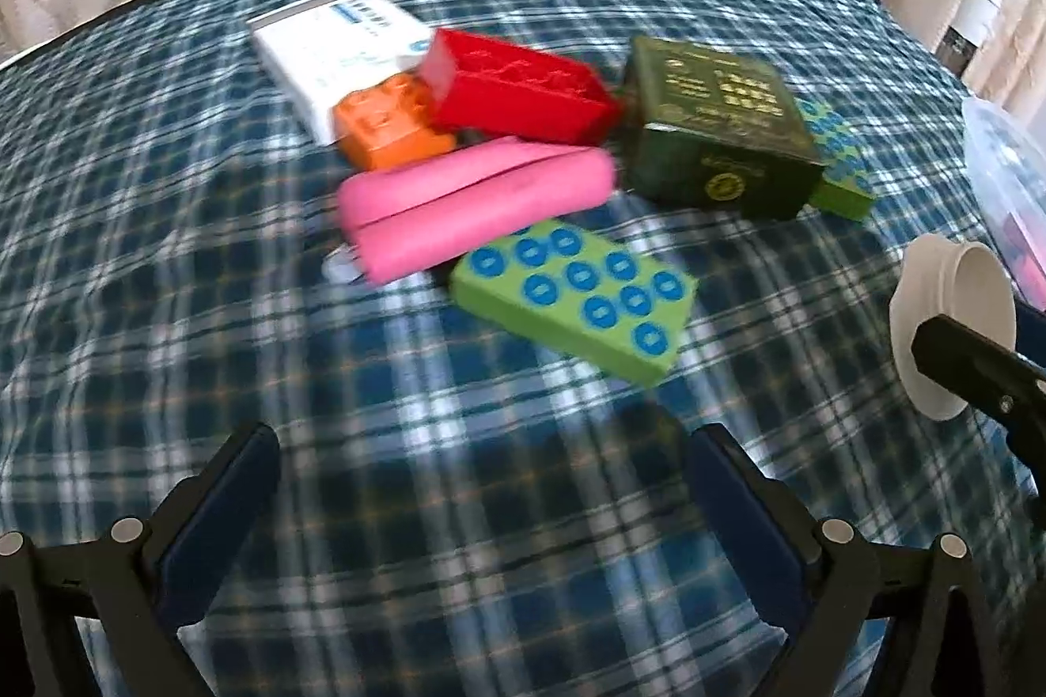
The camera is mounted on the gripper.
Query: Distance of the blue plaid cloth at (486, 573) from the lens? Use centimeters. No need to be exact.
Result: About 10 cm from the camera.
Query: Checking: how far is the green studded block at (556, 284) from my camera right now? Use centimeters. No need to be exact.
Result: The camera is 12 cm from the green studded block at (556, 284).
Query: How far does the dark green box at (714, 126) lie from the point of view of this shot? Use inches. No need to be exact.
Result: The depth is 5 in.
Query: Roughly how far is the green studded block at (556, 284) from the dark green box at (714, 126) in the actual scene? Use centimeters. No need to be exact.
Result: About 7 cm.
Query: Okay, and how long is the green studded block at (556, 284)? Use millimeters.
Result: around 57 mm
